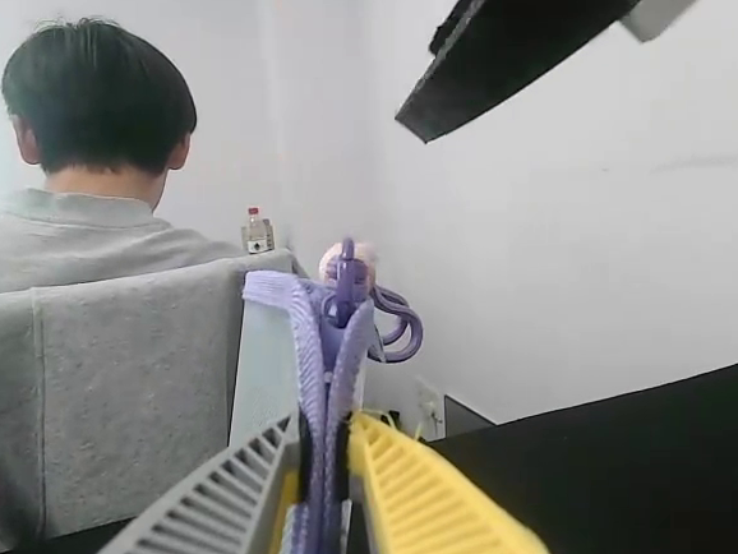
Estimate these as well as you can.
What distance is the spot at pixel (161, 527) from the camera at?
8.4cm.
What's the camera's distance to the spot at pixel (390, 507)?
9.0cm.
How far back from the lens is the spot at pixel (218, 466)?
10.1cm.
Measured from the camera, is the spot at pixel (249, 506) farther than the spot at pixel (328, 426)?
Nope.
